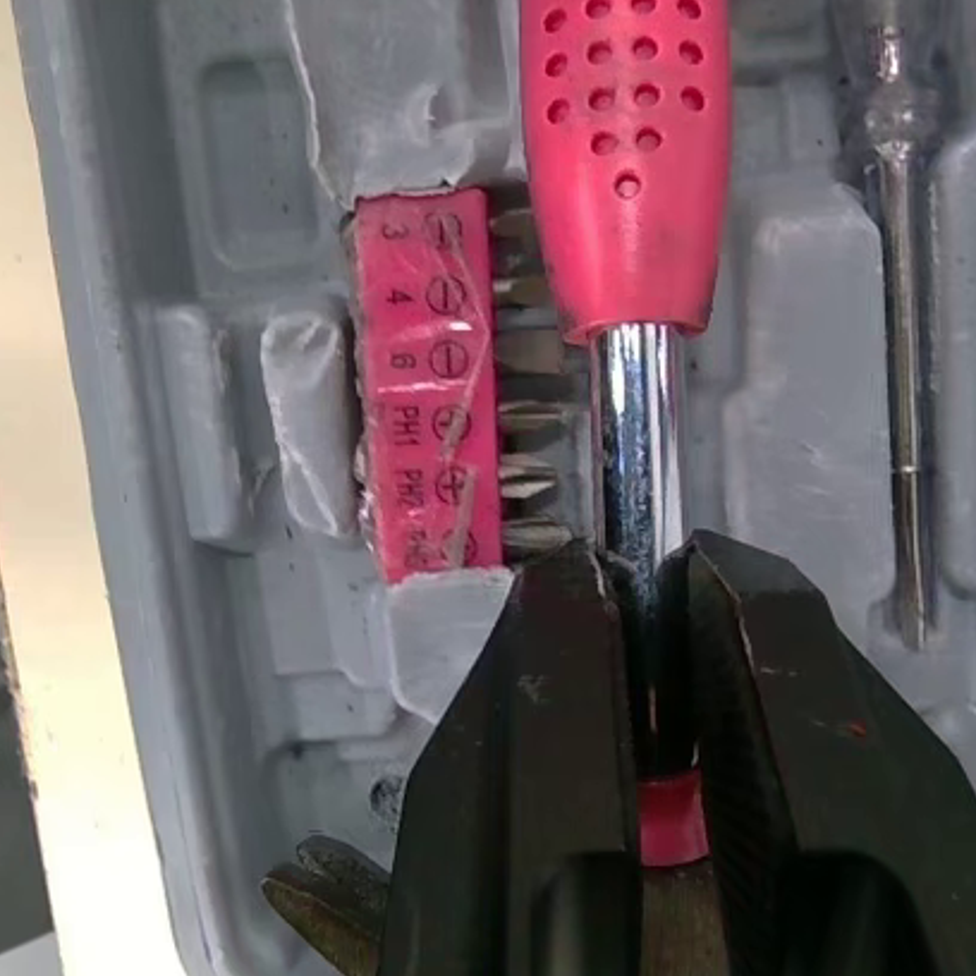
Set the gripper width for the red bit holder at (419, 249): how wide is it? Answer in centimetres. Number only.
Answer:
1.6
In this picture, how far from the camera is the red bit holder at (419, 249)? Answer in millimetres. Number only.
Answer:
114
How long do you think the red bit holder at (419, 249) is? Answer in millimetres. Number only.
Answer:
46
